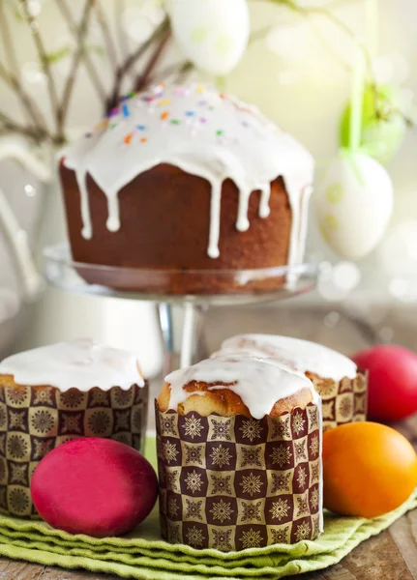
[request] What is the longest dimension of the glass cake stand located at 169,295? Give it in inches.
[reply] Approximately 6.0 inches.
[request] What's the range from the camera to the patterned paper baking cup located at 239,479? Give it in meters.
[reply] Approximately 0.540 meters.
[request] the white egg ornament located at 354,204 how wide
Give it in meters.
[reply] Approximately 0.045 meters.
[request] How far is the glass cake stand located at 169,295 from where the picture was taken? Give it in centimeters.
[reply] Approximately 70.9 centimeters.
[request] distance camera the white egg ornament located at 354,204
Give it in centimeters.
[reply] Approximately 70.6 centimeters.
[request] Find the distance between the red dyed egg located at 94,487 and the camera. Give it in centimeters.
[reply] Approximately 54.9 centimeters.
